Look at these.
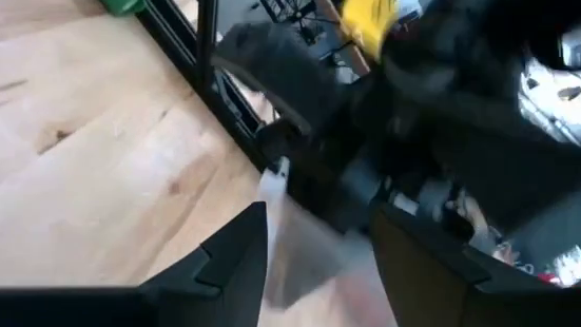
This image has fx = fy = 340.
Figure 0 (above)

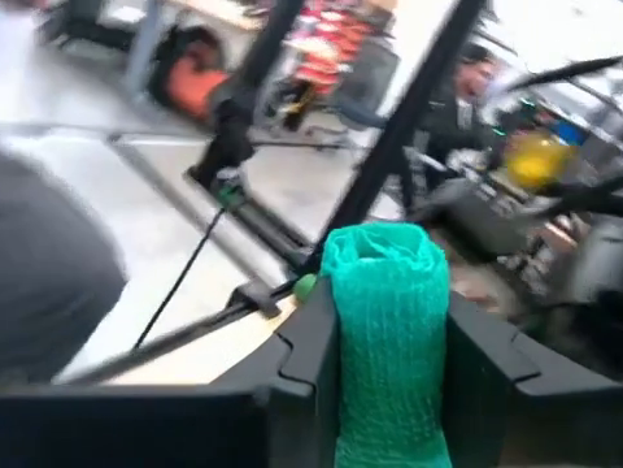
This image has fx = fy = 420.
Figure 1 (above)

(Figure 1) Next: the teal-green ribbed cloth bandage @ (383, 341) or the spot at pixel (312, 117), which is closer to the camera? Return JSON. {"estimate": "teal-green ribbed cloth bandage @ (383, 341)"}
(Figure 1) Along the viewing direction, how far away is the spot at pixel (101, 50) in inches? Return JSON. {"estimate_in": 133.2}
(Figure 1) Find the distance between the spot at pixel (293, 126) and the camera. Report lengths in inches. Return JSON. {"estimate_in": 166.7}
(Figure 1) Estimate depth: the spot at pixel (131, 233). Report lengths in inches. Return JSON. {"estimate_in": 74.2}
